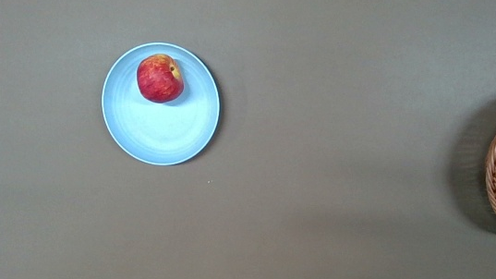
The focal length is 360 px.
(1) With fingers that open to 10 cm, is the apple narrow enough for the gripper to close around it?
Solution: yes
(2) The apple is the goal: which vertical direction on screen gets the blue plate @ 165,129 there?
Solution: up
